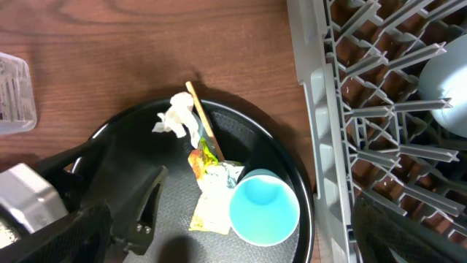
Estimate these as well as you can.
Question: When the wrist drifts left in the image from above the chopstick located at (188, 84), is it going away from or toward the light blue cup located at (265, 207)?
Answer: away from

Question: After rotating the image a quarter turn to the right, would the chopstick located at (188, 84) sit below or above the light blue cup located at (265, 207)?
Answer: above

